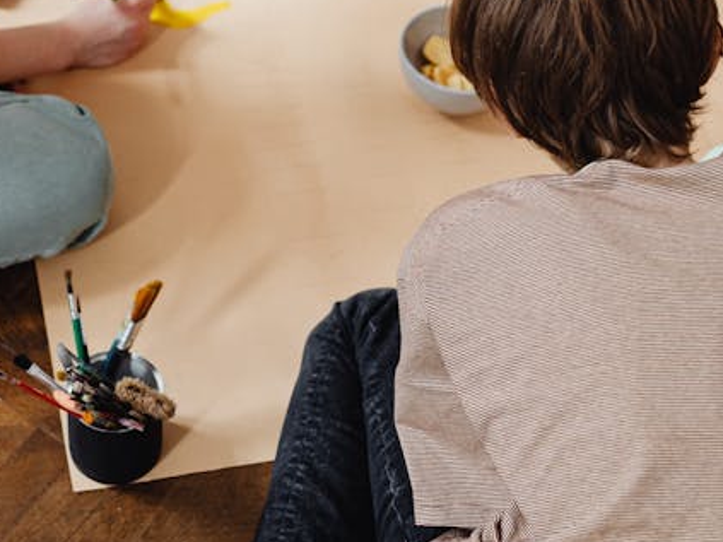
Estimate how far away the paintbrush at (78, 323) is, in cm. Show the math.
Edges: (66, 271), (83, 364)
Physical span across the view ~ 7.4 cm
Span in the image = sqrt((83 - 66)**2 + (364 - 271)**2) = 95 px
Focal length ~ 1630 px
Depth = focal length * physical span / span in the image = 1630 * 7.4 / 95 = 127.0 cm
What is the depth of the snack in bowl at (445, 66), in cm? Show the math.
Edges: (430, 36), (461, 93)
Physical span across the view ~ 6.5 cm
Span in the image = sqrt((461 - 430)**2 + (93 - 36)**2) = 65 px
Depth = focal length * physical span / span in the image = 1630 * 6.5 / 65 = 163.0 cm
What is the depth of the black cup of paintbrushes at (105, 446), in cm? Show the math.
Edges: (126, 356), (125, 487)
Physical span across the view ~ 10.6 cm
Span in the image = sqrt((126 - 125)**2 + (487 - 356)**2) = 131 px
Depth = focal length * physical span / span in the image = 1630 * 10.6 / 131 = 131.9 cm
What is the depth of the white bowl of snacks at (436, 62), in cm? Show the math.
Edges: (421, 11), (460, 119)
Physical span across the view ~ 11.4 cm
Span in the image = sqrt((460 - 421)**2 + (119 - 11)**2) = 115 px
Depth = focal length * physical span / span in the image = 1630 * 11.4 / 115 = 161.6 cm
